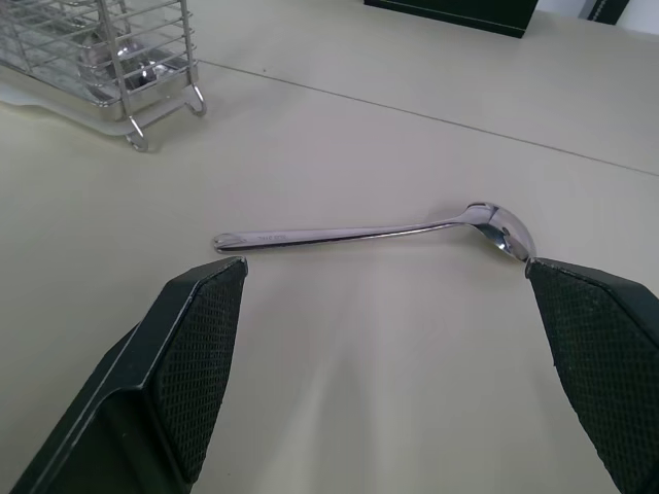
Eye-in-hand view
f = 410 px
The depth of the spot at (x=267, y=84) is 318mm.
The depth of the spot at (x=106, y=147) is 239mm.
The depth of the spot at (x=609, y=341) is 71mm.
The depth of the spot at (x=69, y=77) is 238mm.
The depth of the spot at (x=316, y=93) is 317mm.
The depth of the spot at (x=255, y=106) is 293mm.
